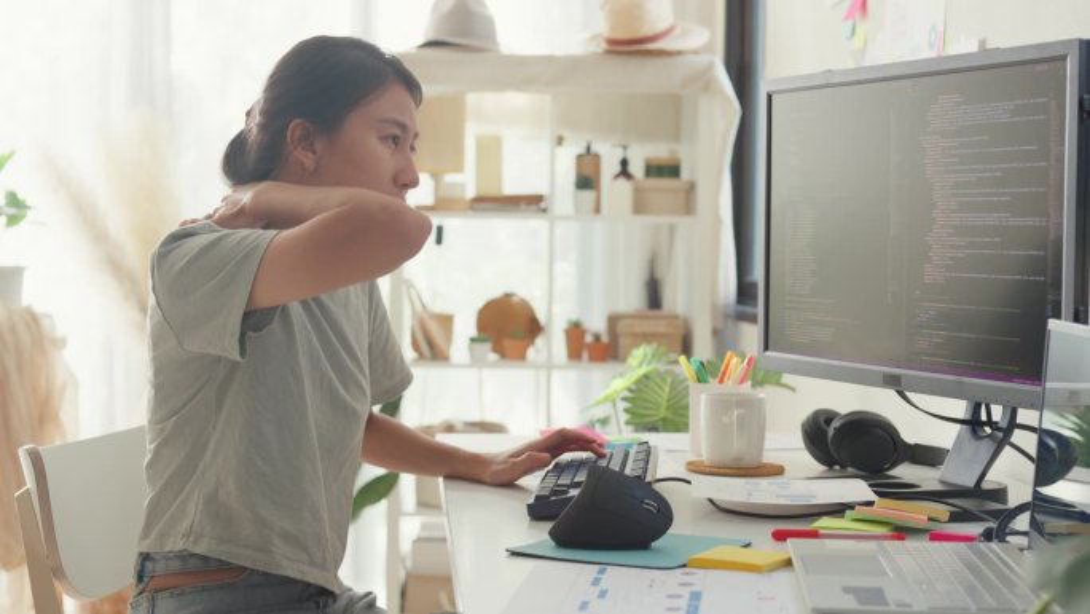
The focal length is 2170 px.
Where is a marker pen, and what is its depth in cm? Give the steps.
Position in the image: (835, 535)
Edge pixels: (772, 533), (904, 536)
Size in pixels = sqrt((904 - 772)^2 + (536 - 533)^2) = 132 px
True size ≈ 12.0 cm
Depth = focal length * true size / size in pixels = 2170 * 12.0 / 132 = 197.3 cm
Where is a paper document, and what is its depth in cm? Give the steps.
Position in the image: (783, 491)
Edge pixels: (693, 488), (874, 493)
Size in pixels = sqrt((874 - 693)^2 + (493 - 488)^2) = 181 px
True size ≈ 17.6 cm
Depth = focal length * true size / size in pixels = 2170 * 17.6 / 181 = 211.0 cm
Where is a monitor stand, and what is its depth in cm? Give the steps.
Position in the image: (963, 469)
Edge pixels: (880, 496), (1017, 415)
Size in pixels = sqrt((1017 - 880)^2 + (496 - 415)^2) = 159 px
True size ≈ 16.2 cm
Depth = focal length * true size / size in pixels = 2170 * 16.2 / 159 = 221.1 cm
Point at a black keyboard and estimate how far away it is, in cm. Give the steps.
Position in the image: (576, 476)
Edge pixels: (526, 503), (652, 447)
Size in pixels = sqrt((652 - 526)^2 + (503 - 447)^2) = 138 px
True size ≈ 14.1 cm
Depth = focal length * true size / size in pixels = 2170 * 14.1 / 138 = 221.7 cm
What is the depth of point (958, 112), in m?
2.13
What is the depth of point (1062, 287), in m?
2.02
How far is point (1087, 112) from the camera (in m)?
2.00
